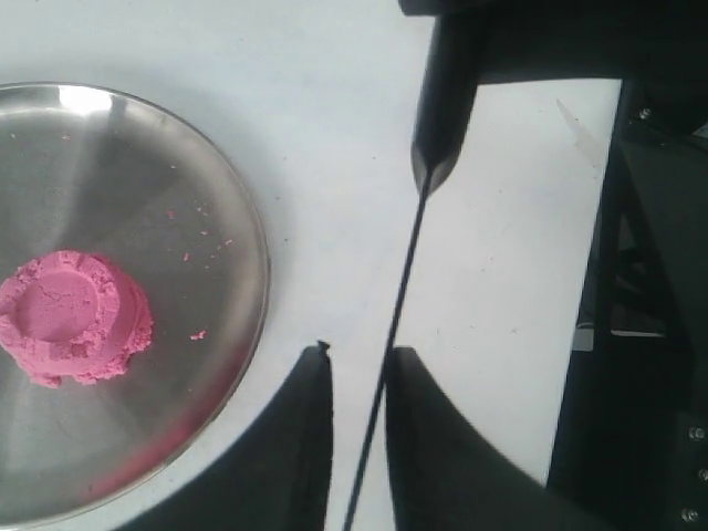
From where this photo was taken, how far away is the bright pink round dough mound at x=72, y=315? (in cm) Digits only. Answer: 29.5
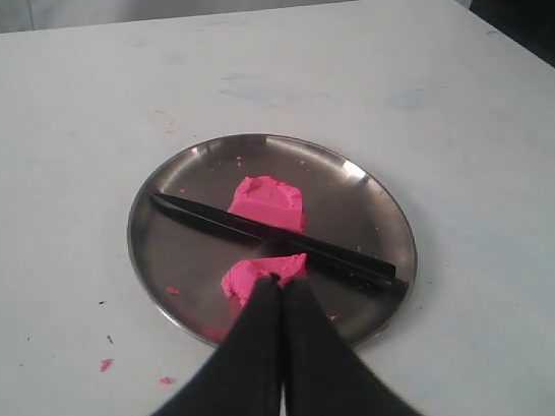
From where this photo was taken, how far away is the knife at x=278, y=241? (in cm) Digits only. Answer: 45.3
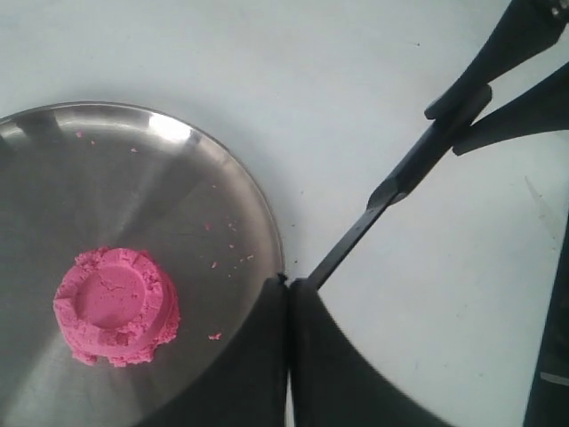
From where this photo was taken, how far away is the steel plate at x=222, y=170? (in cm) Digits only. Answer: 35.8
